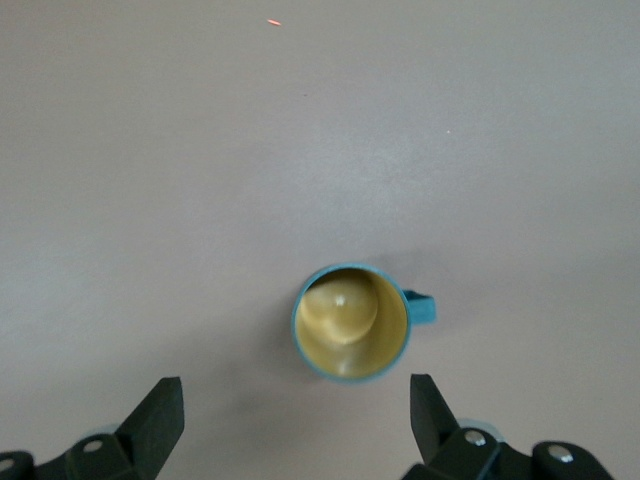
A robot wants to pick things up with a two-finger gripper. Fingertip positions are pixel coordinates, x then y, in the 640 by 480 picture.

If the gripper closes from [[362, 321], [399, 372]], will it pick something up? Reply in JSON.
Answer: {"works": true}

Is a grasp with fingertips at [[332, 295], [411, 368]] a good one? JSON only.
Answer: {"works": true}

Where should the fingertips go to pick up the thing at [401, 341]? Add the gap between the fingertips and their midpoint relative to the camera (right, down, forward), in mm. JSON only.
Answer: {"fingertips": [[332, 294], [398, 378]], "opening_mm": 86, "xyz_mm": [35, 76, 312]}

